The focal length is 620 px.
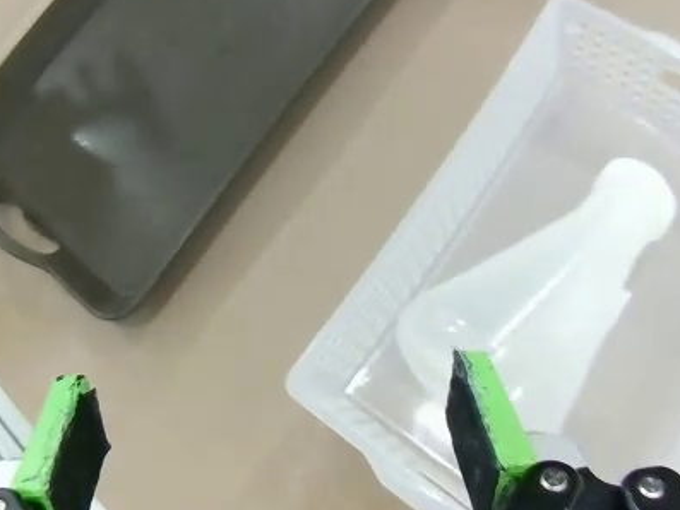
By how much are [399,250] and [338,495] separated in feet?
0.514

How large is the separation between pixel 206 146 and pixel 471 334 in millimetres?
246

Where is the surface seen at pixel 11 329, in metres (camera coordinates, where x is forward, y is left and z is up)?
(0.452, 0.264, -0.062)

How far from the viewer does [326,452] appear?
0.375 m

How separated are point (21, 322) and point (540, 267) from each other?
386 millimetres

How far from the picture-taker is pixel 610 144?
0.389m

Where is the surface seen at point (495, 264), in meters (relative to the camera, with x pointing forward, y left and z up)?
(0.336, -0.086, -0.005)

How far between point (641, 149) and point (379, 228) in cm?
18.8

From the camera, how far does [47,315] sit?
0.447 metres

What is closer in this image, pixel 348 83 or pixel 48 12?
pixel 348 83

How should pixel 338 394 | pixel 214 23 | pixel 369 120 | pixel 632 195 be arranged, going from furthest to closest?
pixel 214 23, pixel 369 120, pixel 338 394, pixel 632 195

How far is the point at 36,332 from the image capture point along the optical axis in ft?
1.459

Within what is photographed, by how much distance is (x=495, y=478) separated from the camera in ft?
0.409

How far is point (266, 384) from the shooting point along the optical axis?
0.396 m

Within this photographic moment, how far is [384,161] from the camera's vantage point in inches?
16.64

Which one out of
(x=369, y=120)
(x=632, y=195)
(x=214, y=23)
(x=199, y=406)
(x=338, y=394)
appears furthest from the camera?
(x=214, y=23)

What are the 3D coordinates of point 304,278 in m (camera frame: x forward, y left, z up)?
(0.411, 0.024, -0.015)

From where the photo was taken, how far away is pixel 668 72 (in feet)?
1.150

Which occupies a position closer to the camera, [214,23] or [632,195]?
[632,195]

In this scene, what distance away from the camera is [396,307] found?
37.5 cm

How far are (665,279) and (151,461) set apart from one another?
0.358 meters

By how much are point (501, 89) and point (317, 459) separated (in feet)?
0.812

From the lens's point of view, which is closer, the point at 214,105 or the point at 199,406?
the point at 199,406
